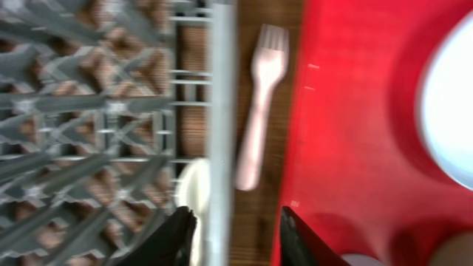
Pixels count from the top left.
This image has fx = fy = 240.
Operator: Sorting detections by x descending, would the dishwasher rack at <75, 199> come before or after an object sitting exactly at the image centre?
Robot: after
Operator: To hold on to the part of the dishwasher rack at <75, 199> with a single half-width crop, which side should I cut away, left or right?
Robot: right
